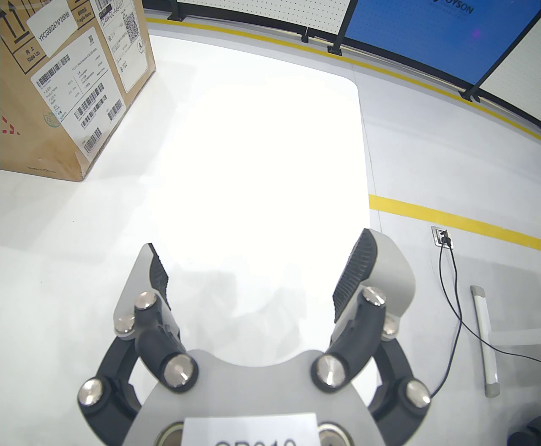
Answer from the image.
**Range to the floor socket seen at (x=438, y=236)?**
105.9 cm.

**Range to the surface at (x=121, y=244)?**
19.5 cm.

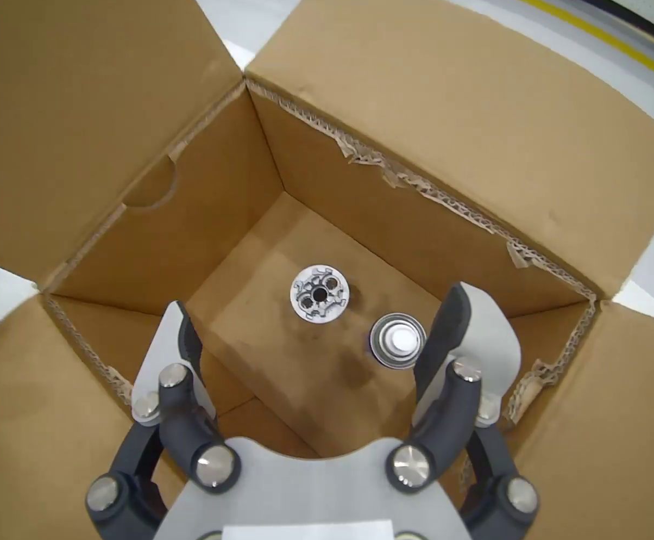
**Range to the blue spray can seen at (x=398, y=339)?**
19.5 cm.

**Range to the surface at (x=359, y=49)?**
19.6 cm.

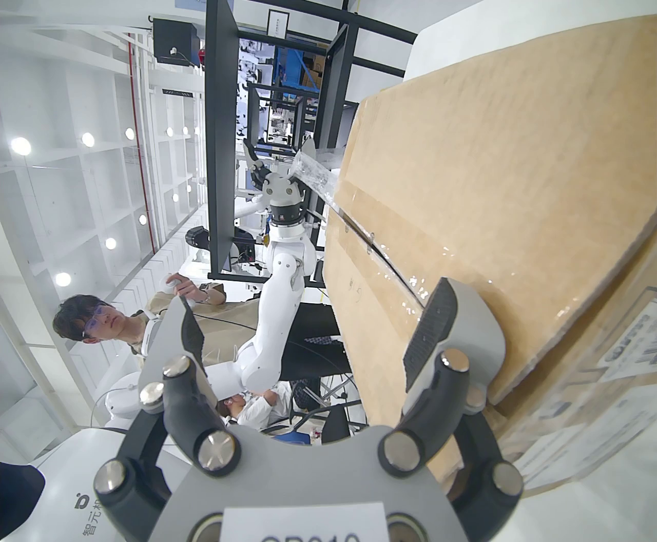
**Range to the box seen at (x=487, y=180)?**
9.5 cm.

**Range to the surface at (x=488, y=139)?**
9.6 cm.

